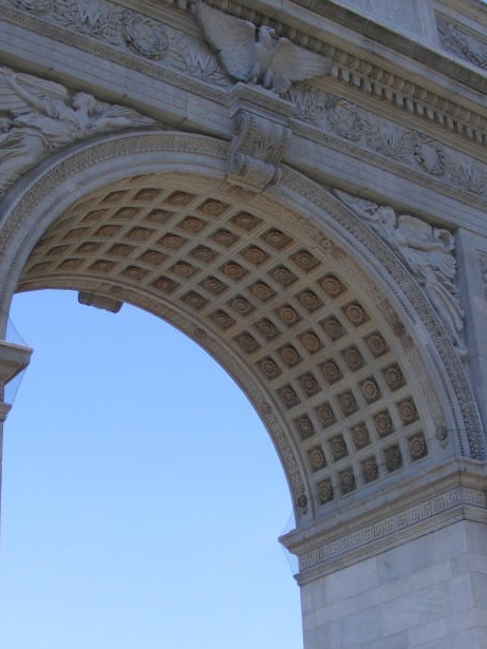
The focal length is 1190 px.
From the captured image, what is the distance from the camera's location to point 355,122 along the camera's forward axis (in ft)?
70.5

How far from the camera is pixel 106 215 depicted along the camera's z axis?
65.2ft

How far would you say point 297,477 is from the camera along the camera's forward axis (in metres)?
23.3

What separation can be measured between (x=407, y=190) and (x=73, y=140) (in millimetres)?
6788

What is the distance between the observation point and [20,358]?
15752 millimetres

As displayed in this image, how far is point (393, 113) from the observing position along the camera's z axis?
2219 centimetres

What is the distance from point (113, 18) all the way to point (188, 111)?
6.06ft

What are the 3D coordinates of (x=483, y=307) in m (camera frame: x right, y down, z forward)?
(4.31, -0.30, 21.55)

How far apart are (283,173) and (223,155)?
116 cm

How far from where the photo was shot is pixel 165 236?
70.1ft

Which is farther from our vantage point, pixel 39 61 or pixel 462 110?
pixel 462 110

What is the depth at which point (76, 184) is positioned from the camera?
683 inches

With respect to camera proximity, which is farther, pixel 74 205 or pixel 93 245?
pixel 93 245

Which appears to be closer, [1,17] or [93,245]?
[1,17]

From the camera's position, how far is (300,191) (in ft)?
66.0

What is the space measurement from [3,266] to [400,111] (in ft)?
30.5

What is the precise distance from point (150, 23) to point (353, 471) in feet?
29.1

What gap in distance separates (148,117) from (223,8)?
8.79 ft

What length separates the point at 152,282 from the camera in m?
22.7

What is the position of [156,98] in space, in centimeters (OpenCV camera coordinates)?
(-136, -353, 1879)

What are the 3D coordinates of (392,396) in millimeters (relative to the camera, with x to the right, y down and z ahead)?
(2654, 1283, 21225)
